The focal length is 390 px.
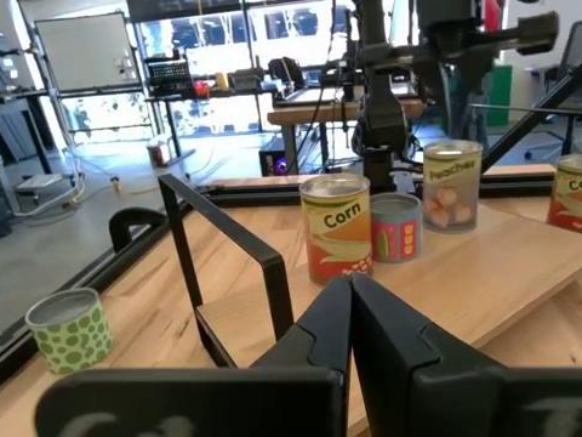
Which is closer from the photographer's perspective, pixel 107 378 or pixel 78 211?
pixel 107 378

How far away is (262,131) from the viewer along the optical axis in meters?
4.17

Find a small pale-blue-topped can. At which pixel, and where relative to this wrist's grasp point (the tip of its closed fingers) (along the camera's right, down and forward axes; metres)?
(394, 227), offset (0.095, -0.010, 0.303)

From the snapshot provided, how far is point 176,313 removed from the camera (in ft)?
1.51

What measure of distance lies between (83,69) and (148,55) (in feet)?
2.02

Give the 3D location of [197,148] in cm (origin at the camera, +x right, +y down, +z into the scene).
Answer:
(-101.6, -75.9, 434.5)

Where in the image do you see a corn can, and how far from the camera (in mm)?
[334, 227], 368 mm

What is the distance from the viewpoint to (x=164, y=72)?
366.8 centimetres

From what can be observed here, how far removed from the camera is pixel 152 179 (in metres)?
3.96

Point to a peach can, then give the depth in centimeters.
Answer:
[452,182], 43.9 centimeters

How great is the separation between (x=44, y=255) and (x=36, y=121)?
6.589 feet

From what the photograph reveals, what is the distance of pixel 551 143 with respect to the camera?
10.845 feet

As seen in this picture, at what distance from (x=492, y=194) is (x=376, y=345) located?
66.7cm

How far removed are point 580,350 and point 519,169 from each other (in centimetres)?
46.0

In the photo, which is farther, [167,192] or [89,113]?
[89,113]

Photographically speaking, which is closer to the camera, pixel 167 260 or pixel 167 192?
pixel 167 192

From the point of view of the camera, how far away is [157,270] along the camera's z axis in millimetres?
565

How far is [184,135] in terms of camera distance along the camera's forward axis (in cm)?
428.0

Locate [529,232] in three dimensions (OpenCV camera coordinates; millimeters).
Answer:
(279, 16, 444)

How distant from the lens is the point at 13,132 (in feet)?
12.81
